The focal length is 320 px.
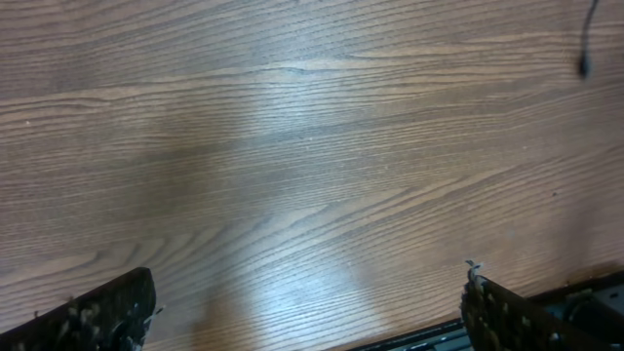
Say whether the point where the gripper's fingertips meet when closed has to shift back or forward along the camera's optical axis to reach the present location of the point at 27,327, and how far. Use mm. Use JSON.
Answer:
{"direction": "back", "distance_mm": 35}

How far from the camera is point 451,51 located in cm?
36.8

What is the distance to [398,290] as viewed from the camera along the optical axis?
0.417 meters

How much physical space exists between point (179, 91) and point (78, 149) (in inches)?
4.53

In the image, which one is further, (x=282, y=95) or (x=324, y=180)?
(x=324, y=180)

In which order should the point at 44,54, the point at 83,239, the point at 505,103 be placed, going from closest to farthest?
the point at 44,54 < the point at 83,239 < the point at 505,103

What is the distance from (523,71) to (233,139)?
0.363 metres

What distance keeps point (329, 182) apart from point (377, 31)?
176 millimetres

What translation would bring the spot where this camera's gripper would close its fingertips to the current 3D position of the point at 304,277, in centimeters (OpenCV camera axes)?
(-0.9, 9.0, 29.1)

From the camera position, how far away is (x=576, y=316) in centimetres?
42.5

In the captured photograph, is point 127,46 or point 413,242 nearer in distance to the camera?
point 127,46

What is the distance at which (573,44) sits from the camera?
39.9 centimetres

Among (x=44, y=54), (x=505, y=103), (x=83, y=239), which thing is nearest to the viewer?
(x=44, y=54)

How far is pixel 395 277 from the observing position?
413 millimetres

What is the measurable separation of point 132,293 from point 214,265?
0.964ft

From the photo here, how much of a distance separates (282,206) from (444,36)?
0.887 ft

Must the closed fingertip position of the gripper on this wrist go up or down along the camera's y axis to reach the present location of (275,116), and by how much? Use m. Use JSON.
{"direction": "up", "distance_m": 0.098}

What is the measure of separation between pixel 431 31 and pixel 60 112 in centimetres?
39.7

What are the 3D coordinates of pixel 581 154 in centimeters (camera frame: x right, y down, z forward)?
(37.3, -3.0, 43.4)

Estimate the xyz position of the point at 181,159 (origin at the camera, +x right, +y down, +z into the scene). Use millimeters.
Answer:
(-138, -18, 333)

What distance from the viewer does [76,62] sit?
29.7 centimetres

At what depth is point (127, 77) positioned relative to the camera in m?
0.308

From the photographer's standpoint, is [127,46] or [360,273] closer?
[127,46]

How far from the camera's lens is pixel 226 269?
36.5 centimetres

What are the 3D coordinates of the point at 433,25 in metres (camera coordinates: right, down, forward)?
(0.137, -0.171, 0.358)

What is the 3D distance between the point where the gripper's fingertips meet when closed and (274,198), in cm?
26.9

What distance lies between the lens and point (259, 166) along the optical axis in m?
0.350
